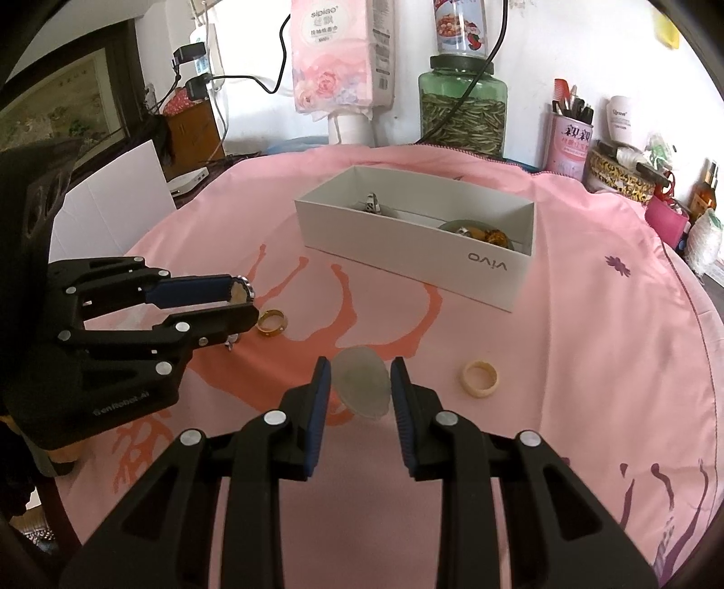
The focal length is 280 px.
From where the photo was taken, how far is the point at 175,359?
3.92 inches

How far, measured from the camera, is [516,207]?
202 millimetres

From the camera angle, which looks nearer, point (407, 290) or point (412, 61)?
point (407, 290)

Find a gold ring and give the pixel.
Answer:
[271,321]

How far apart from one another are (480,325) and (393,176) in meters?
0.168

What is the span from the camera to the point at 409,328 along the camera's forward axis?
0.172 metres

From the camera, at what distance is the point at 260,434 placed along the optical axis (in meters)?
0.066

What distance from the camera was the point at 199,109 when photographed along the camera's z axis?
141.0cm

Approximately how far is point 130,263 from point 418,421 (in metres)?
0.179

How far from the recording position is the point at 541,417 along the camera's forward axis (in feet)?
0.380

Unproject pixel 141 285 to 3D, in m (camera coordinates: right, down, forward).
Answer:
(-0.128, -0.007, 0.127)

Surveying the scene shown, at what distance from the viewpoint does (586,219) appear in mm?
247

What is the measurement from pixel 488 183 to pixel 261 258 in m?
0.280

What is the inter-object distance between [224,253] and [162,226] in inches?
6.58

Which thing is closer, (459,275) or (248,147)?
(459,275)

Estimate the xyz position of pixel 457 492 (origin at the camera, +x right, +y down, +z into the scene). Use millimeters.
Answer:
(21, 42, 47)

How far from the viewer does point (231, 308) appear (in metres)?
0.136

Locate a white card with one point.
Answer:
(113, 204)

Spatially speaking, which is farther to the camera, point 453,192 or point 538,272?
point 453,192

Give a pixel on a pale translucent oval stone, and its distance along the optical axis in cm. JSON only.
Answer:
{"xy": [362, 384], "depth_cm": 11.6}

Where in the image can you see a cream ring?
(478,379)
